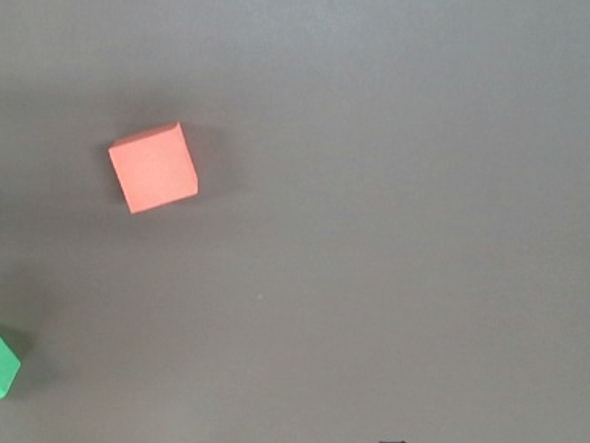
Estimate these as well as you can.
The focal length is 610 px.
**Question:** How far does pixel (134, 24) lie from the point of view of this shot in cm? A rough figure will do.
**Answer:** ~54 centimetres

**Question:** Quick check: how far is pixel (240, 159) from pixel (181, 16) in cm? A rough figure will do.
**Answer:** ~14 centimetres

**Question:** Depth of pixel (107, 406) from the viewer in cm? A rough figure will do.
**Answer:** ~65 centimetres

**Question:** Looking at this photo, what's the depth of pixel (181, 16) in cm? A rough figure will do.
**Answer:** ~54 centimetres

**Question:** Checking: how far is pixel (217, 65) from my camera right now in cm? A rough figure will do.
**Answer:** ~56 centimetres

